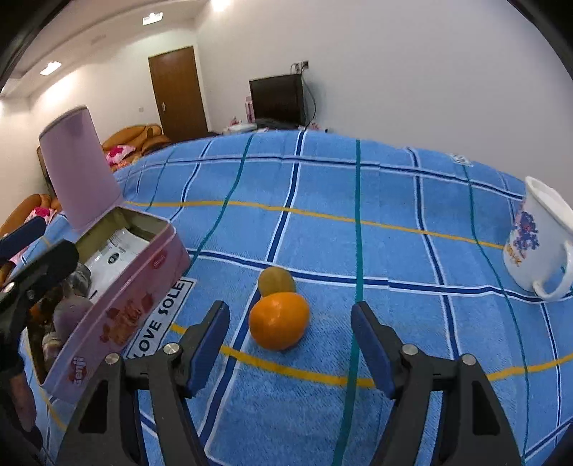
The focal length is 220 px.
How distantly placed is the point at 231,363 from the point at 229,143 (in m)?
0.30

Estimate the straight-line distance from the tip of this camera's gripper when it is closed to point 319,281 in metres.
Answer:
0.05

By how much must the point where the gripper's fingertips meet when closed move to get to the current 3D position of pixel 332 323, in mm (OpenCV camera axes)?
(29, 16, 16)

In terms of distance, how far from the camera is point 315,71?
123.2cm

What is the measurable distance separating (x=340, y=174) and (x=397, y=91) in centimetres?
113.2

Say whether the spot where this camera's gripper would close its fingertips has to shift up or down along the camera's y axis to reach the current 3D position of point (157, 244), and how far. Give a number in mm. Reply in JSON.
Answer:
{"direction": "up", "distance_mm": 38}

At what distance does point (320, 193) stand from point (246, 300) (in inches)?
5.99

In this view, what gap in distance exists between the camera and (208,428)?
0.303 ft

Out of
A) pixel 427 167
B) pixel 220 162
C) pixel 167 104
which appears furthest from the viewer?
pixel 167 104

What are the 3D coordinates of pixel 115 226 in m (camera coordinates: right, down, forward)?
(-0.236, -0.029, 0.229)

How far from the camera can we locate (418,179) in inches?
8.70

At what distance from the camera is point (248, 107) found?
2.05 meters

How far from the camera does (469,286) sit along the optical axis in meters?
0.14

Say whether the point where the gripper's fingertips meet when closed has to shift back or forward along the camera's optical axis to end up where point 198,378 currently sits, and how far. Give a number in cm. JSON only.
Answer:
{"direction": "back", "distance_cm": 6.3}

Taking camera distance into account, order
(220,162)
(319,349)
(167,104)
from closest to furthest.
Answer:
(319,349) < (220,162) < (167,104)

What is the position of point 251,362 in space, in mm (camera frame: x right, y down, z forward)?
(-24, 75, 127)

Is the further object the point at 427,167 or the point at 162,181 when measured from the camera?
the point at 162,181

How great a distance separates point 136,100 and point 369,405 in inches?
178.77

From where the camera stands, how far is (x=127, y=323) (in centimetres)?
13.5

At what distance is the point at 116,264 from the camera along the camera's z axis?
0.20 meters

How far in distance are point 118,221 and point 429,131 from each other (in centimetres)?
129.7

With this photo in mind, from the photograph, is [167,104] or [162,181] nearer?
[162,181]

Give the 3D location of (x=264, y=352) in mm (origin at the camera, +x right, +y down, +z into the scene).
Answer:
(-16, 69, 132)

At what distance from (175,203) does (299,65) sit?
169.8cm

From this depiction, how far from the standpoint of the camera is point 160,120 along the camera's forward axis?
3028mm

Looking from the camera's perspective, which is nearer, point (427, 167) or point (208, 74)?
point (427, 167)

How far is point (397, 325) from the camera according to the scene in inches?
5.34
